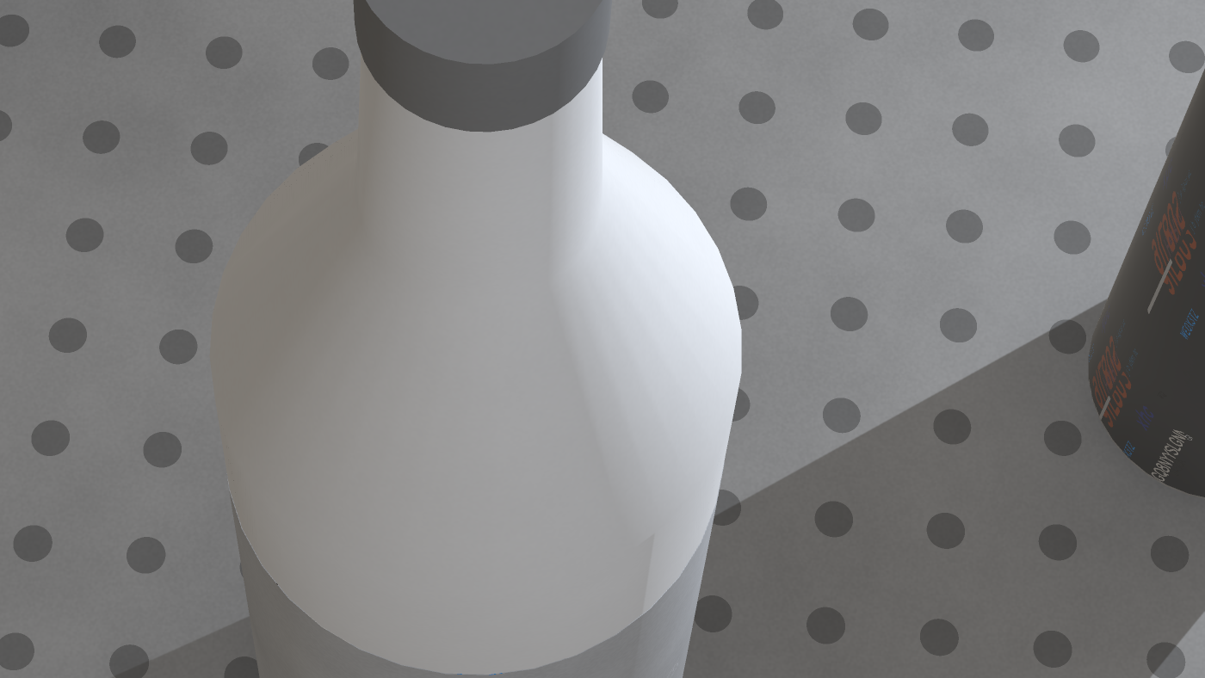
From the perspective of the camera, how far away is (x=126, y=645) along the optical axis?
68.3cm

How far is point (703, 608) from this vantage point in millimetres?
690

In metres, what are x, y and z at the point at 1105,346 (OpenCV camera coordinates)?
(0.097, 0.001, 0.689)

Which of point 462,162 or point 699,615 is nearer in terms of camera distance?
point 462,162

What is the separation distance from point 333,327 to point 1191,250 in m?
0.21

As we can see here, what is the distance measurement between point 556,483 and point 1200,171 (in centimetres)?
17.2

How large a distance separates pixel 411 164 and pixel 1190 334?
0.25 metres

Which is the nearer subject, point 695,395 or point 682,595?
point 695,395

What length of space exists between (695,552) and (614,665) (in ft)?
0.08

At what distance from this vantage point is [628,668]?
552 millimetres

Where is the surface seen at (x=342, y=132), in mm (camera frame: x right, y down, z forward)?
(-53, -42, 727)

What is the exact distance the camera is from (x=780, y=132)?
731mm

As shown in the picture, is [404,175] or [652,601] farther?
[652,601]

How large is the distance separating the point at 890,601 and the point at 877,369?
0.161 ft

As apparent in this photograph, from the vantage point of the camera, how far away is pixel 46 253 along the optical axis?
71.4cm

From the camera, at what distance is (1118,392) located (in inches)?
27.07

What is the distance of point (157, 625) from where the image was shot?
26.95 inches

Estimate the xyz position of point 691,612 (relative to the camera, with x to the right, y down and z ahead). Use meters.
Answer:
(0.014, 0.044, 0.575)

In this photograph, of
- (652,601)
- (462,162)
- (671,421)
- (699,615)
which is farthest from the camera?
(699,615)

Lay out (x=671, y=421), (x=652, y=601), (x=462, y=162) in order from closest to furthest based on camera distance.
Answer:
(x=462, y=162) < (x=671, y=421) < (x=652, y=601)

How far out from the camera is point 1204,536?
2.297ft

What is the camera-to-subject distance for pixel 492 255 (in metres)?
0.44

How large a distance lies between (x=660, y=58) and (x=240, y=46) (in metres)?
0.09
